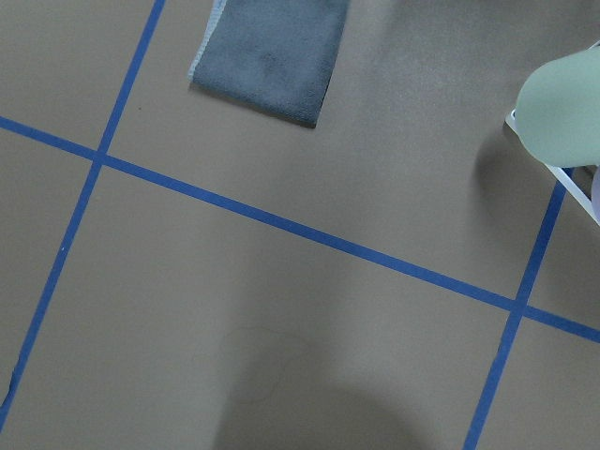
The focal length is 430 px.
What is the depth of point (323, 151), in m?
0.39
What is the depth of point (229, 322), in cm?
38.8
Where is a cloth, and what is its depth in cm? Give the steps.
Position in the image: (266, 57)
Edges: (207, 24), (334, 65)
Apparent size = sqrt((334 - 207)^2 + (65 - 24)^2) = 133 px
True size: about 12.3 cm
Distance = focal length * true size / apparent size = 430 * 12.3 / 133 = 39.8 cm
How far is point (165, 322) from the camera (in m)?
0.39
